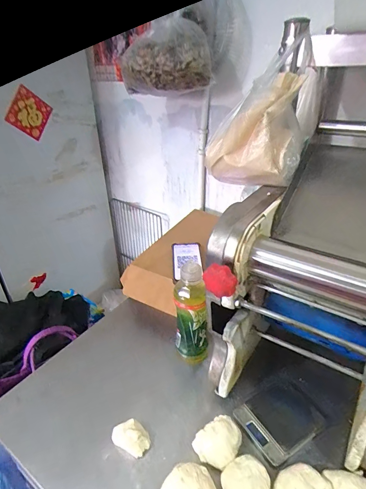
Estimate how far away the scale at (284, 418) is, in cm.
54.6
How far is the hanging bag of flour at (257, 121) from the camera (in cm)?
52.1
